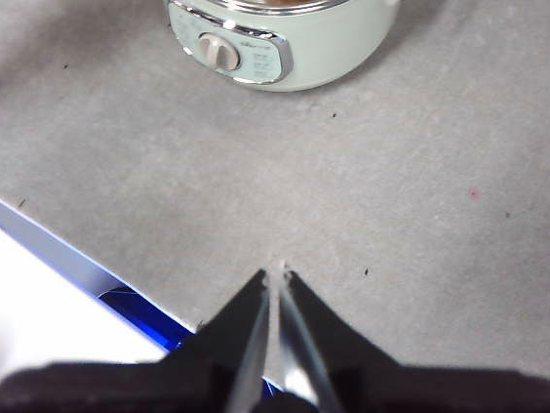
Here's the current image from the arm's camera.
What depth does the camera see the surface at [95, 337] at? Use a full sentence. From where the picture was taken, the surface at [95, 337] is about 41.7 centimetres away.
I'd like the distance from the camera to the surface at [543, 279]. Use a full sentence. The distance between the lens and the surface at [543, 279] is 41.2 centimetres.
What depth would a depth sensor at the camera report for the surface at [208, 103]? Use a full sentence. The camera is separated from the surface at [208, 103] by 47.3 centimetres.
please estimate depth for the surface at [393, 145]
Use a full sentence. The surface at [393, 145] appears at a camera distance of 45.4 centimetres.
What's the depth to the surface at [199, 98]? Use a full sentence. The z-distance from the camera to the surface at [199, 98] is 47.5 centimetres.
